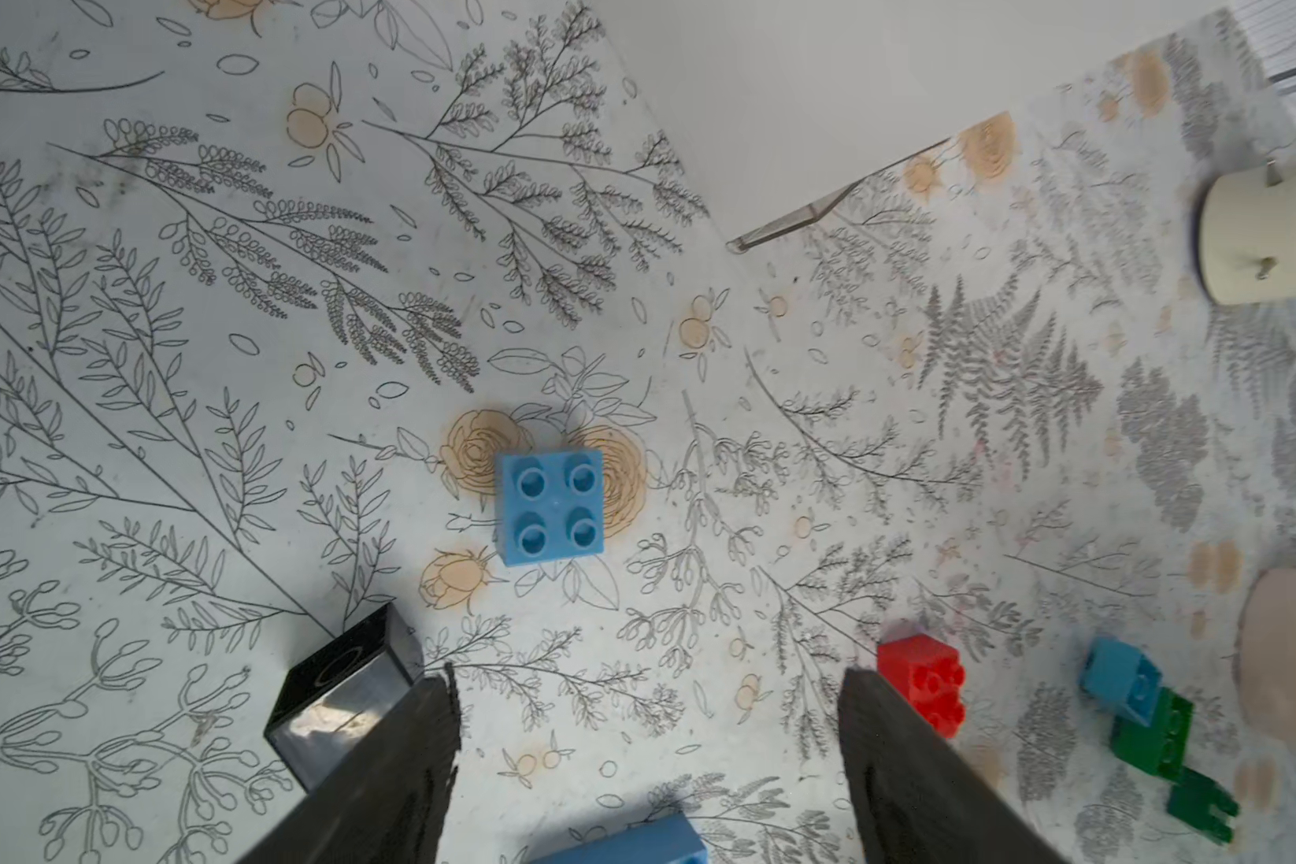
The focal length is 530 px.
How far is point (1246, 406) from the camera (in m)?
0.403
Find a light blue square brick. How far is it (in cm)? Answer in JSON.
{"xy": [1121, 678], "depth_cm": 29.8}
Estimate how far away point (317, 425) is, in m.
0.157
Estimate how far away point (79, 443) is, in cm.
13.6
